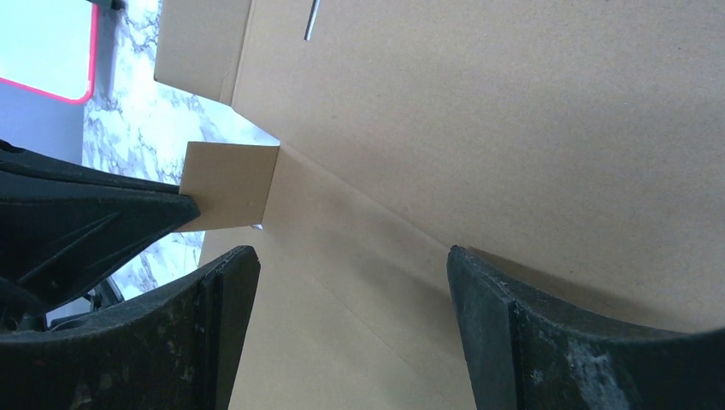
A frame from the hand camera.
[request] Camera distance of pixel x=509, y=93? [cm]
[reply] Roughly 13.6 cm
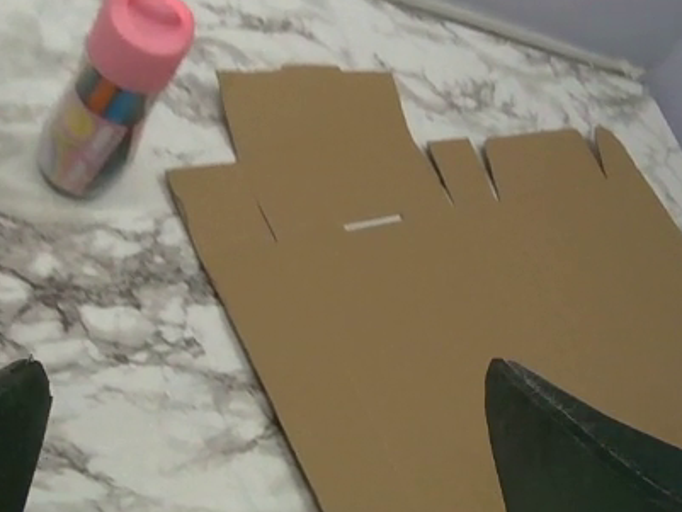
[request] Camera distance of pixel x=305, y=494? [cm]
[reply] Roughly 38.9 cm
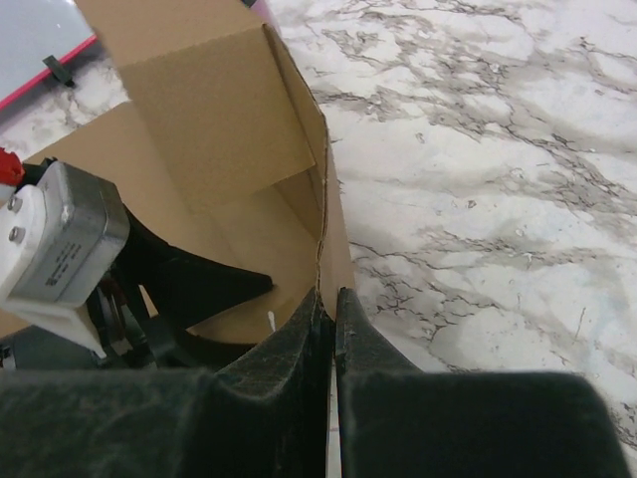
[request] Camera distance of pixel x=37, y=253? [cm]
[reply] Roughly 15.2 cm
